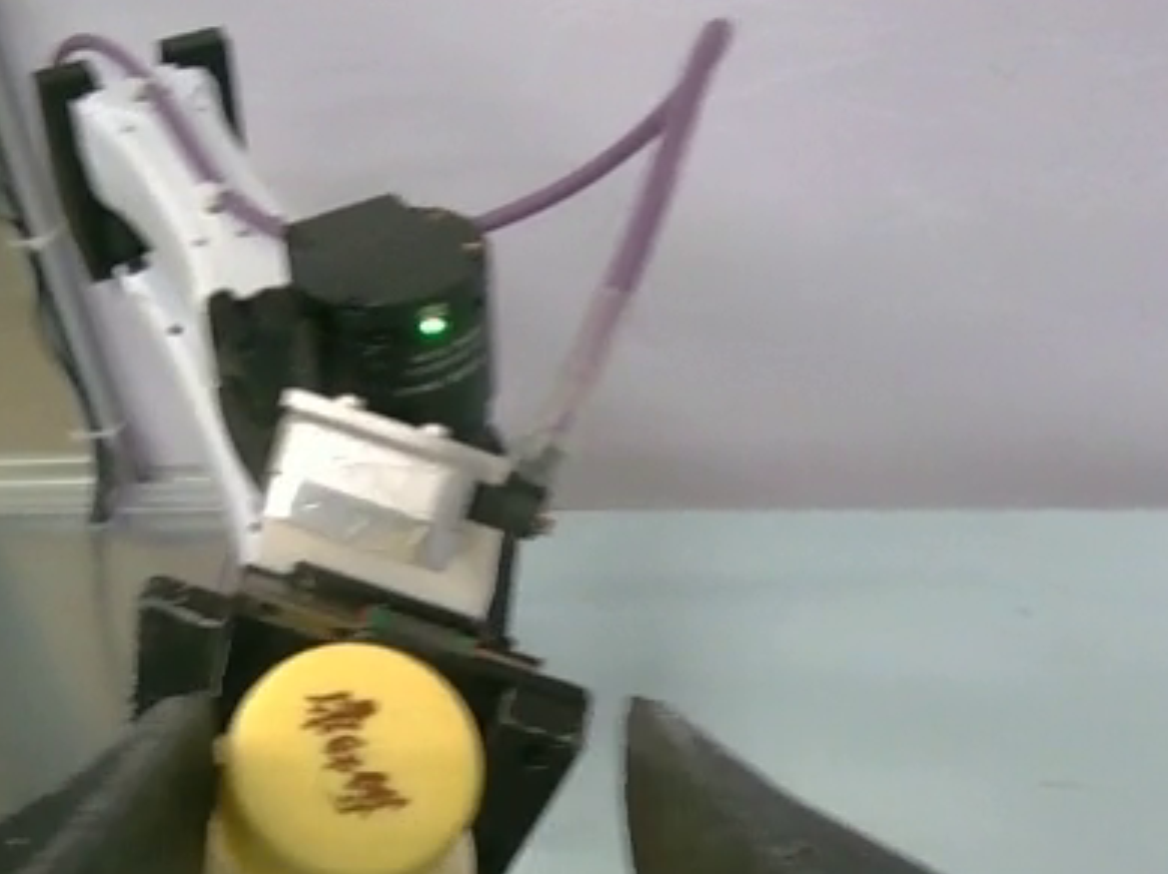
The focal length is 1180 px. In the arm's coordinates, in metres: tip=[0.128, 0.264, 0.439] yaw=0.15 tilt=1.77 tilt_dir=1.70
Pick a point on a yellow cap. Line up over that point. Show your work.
Yellow cap: at (337, 836)
Going straight down, the gripper lands at: (428, 795)
Gap right in the picture ≈ -0.012 m
Gap up in the picture ≈ -0.003 m
Picture right, in the arm's axes = (cos(yaw), sin(yaw)) = (cos(0.15), sin(0.15)) = (0.989, 0.149)
Picture up, in the arm's axes = (-sin(yaw), cos(yaw)) = (-0.149, 0.989)
Move = gap right * picture right + gap up * picture up = -0.012 * (0.989, 0.149) + (-0.003) * (-0.149, 0.989) = (-0.011, -0.005) m
New position = tip + move = (0.128, 0.264) + (-0.011, -0.005) = (0.117, 0.259) m
Distance to move = sqrt((-0.011)^2 + (-0.005)^2) = 0.012 m
Already lined up (within 0.02 m)? 0.012 < 0.02, so yes
